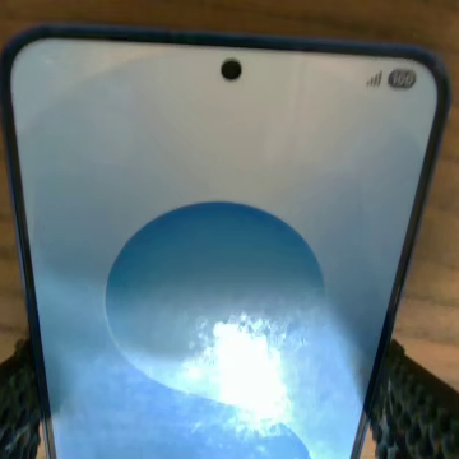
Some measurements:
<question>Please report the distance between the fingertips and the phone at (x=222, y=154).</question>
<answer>5.4 centimetres</answer>
